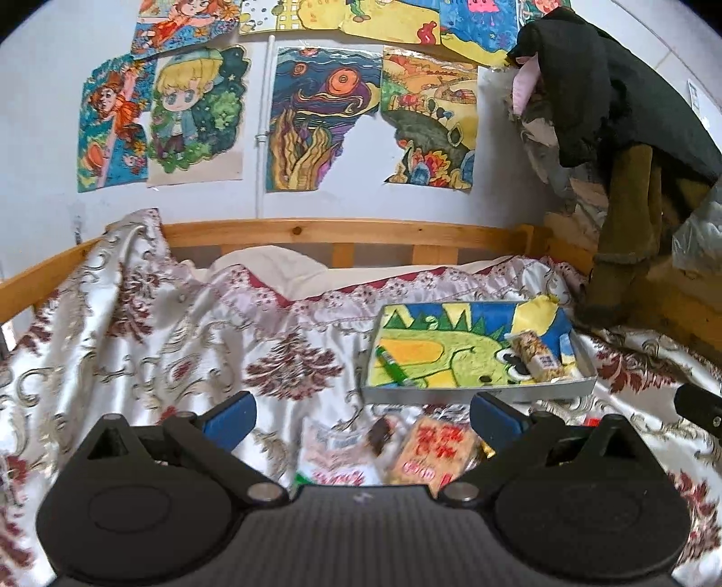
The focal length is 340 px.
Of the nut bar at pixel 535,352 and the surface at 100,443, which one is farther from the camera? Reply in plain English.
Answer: The nut bar at pixel 535,352.
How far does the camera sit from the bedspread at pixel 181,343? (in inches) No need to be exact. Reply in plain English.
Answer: That's 19 inches.
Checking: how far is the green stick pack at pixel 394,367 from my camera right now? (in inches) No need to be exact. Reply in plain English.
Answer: 21 inches.
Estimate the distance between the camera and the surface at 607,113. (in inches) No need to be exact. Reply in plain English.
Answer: Depth: 15 inches.
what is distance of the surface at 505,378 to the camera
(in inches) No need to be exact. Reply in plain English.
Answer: Looks like 19 inches.
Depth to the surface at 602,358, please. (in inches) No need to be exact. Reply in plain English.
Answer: It's 18 inches away.
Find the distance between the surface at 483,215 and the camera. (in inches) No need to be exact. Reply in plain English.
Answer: Roughly 33 inches.
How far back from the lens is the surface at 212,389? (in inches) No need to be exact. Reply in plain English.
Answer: 16 inches or so.
